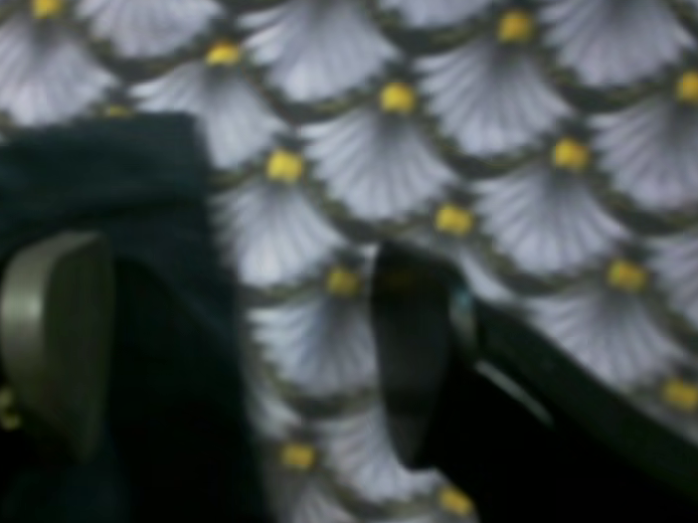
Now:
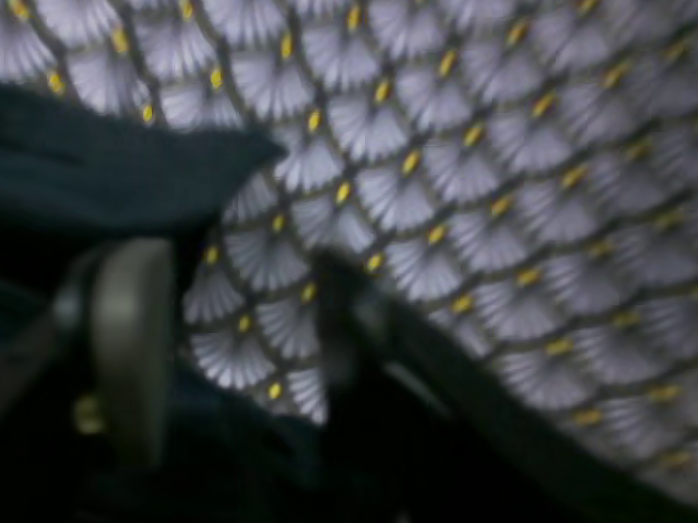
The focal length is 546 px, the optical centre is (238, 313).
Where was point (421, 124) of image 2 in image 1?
[687, 329]
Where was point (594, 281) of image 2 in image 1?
out of view
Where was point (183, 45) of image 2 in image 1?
[282, 233]
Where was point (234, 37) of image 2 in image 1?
[364, 213]
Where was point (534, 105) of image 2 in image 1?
out of view
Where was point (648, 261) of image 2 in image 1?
out of view
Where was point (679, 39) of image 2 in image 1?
out of view
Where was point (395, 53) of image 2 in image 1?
[639, 215]
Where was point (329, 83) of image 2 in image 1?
[526, 273]
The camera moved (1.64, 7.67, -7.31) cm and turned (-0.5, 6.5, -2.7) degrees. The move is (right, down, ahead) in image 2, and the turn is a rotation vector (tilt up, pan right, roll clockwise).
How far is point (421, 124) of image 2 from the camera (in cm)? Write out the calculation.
Match in image 1: (687, 329)
Lens distortion: small
Corrected for the turn = (687, 329) rotated by (0.5, -6.5, 2.7) degrees = (591, 341)
Disparity in y = 341 − 124 = 217 px
Pixels from centre = 341 − 313 = 28 px
Depth = (focal length × move down − pixels from centre × move ahead) ÷ disparity = (546 × 7.67 − 28 × (-7.31)) ÷ 217 = (4187.82 − (-204.68)) ÷ 217 = 4392.5 ÷ 217 = 20.2 cm
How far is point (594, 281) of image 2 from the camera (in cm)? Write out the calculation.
Match in image 1: out of view, so can't triangulate
Depth by eye ≈ 20.6 cm
